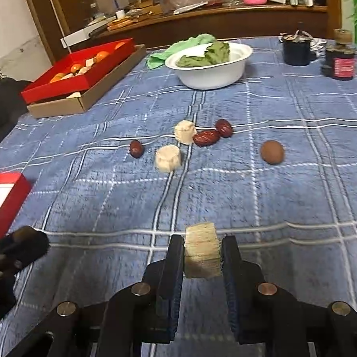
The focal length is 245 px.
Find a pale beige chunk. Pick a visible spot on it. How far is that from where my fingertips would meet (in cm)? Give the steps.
Where the fingertips would meet: pixel (202, 252), depth ≈ 12.9 cm
Pale beige chunk: pixel (202, 255), depth ≈ 11.0 cm
Forward = object depth - fingertip depth = 11.0 - 12.9 = -1.9 cm
Right of the fingertips ≈ 0.0 cm
Down from the fingertips ≈ -0.4 cm
Total distance = √(forward² + right² + down²) = √((-1.9)² + 0.0² + (-0.4)²) = 1.9 cm
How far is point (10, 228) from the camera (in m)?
0.254
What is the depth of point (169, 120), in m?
0.340
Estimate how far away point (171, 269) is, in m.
0.087
